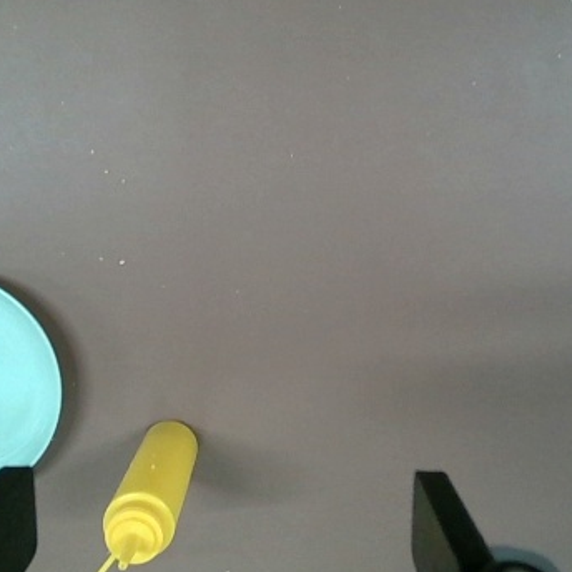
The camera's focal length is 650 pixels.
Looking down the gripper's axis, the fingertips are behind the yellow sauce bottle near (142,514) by 24.1 cm.
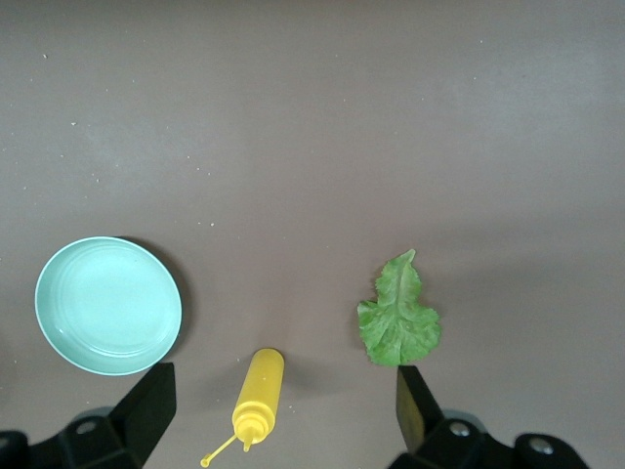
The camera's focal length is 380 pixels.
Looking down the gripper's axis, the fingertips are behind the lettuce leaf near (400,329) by 36.0 cm.
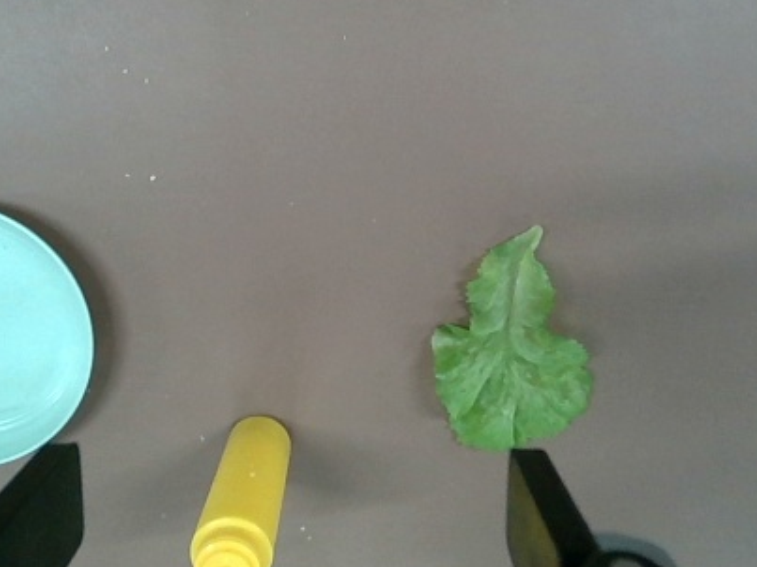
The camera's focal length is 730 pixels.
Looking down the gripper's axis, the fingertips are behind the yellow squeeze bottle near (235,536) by 23.2 cm.
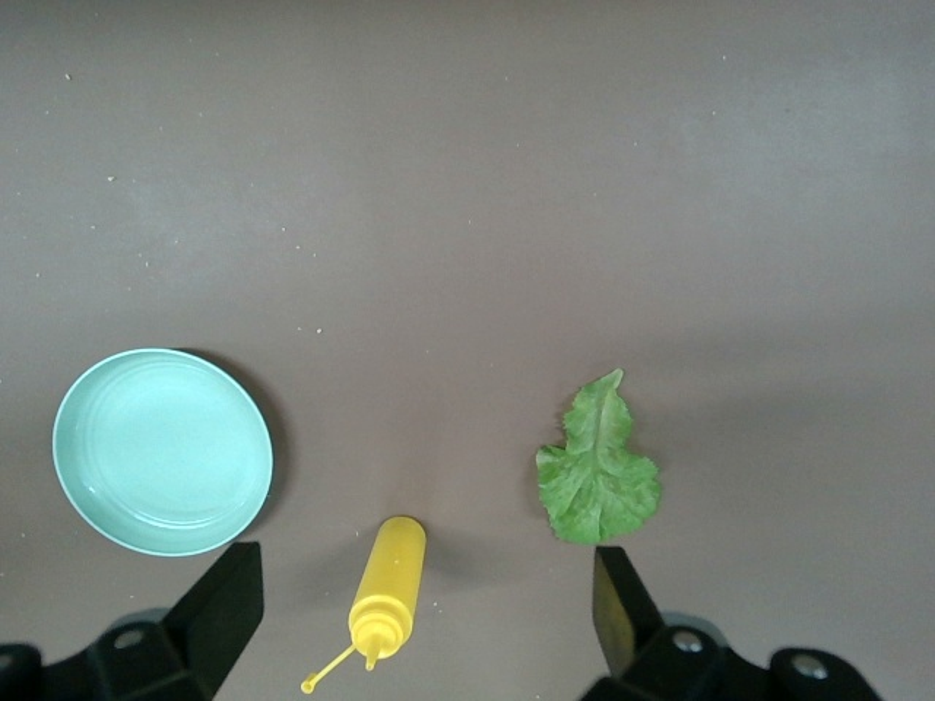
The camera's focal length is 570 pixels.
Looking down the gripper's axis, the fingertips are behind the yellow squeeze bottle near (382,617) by 22.6 cm.
